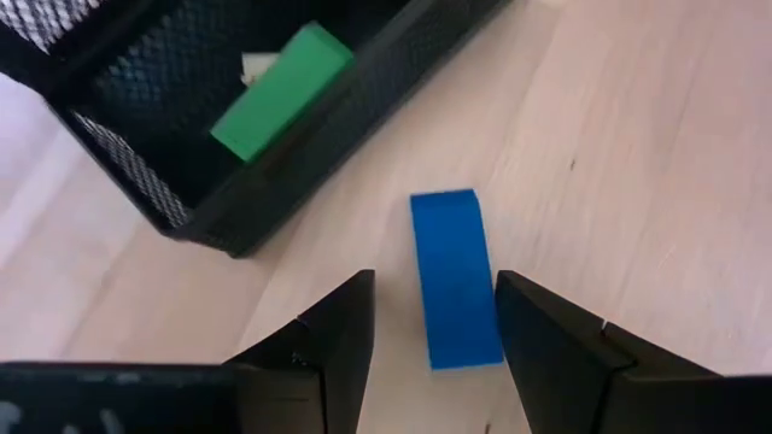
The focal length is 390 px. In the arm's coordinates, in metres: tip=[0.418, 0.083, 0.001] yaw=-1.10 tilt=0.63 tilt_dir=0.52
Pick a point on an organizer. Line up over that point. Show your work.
Organizer: pixel (146, 77)
Going straight down, the gripper lands at: (425, 288)
Error right in the picture ≈ -0.084 m
Error up in the picture ≈ 0.064 m
Picture right, in the arm's axes = (cos(yaw), sin(yaw)) = (cos(-1.10), sin(-1.10)) = (0.454, -0.891)
Picture up, in the arm's axes = (-sin(yaw), cos(yaw)) = (0.891, 0.454)
Move = error right × picture right + error up × picture up = -0.084 × (0.454, -0.891) + 0.064 × (0.891, 0.454) = (0.019, 0.104) m
New position = tip + move = (0.418, 0.083) + (0.019, 0.104) = (0.437, 0.187) m
Distance to move = √(0.019² + 0.104²) = 0.106 m
Lined up to begin with (within 0.02 m)? 0.106 ≥ 0.02, so no
